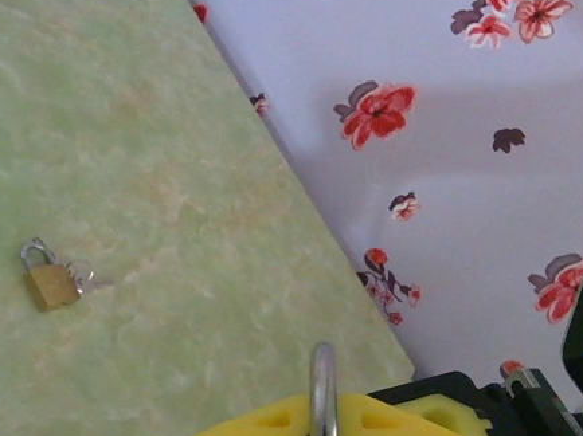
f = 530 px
Operator: From the camera, how far is the small brass padlock at (51, 287) (centimeters)?
Robot: 31.2 centimeters
Operator: Compared with point (255, 57), is point (164, 354) closer to the camera? True or false?
Robot: true
Operator: the depth at point (423, 44) (centimeters)?
Robot: 71.4 centimeters
Operator: Report the depth value at point (409, 290). (in centimeters)
Robot: 75.9 centimeters
Operator: From this vantage point, how far off is point (394, 130) (centimeters)?
Robot: 74.2 centimeters
Operator: Work out whether point (155, 258) or point (400, 192) is the more distant one.
Robot: point (400, 192)
